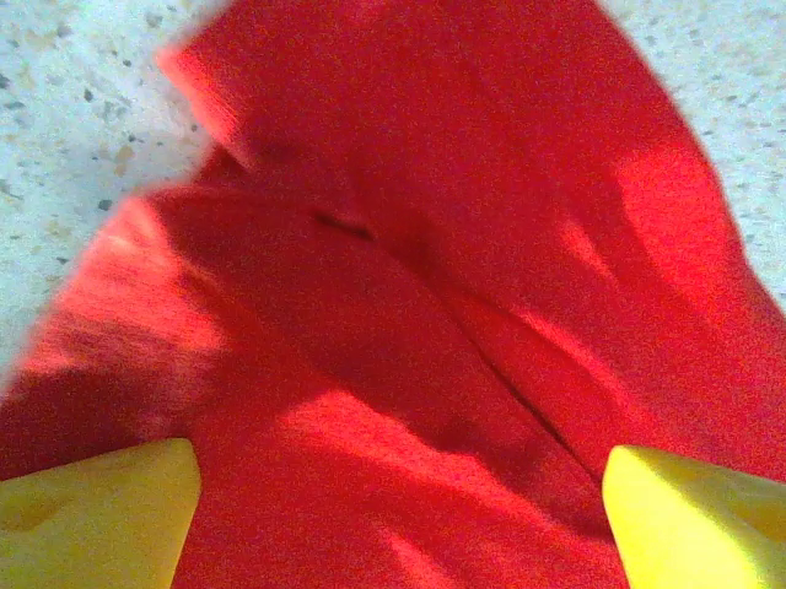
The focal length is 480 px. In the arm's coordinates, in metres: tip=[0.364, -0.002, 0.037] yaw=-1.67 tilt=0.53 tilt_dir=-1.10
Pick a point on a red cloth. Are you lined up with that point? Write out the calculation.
Red cloth: at (446, 270)
Where the gripper would land: (359, 424)
Error right in the image ≈ 0.025 m
Error up in the image ≈ 0.034 m
Image right, in the arm's axes = (cos(yaw), sin(yaw)) = (cos(-1.67), sin(-1.67)) = (-0.099, -0.995)
Image up, in the arm's axes = (-sin(yaw), cos(yaw)) = (0.995, -0.099)
Move = error right · image right + error up · image up = 0.025 · (-0.099, -0.995) + 0.034 · (0.995, -0.099) = (0.031, -0.028) m
New position = tip + move = (0.364, -0.002) + (0.031, -0.028) = (0.395, -0.030) m
Length of the move = √(0.031² + (-0.028)²) = 0.042 m
Lined up (within 0.02 m)? 0.042 ≥ 0.02, so no
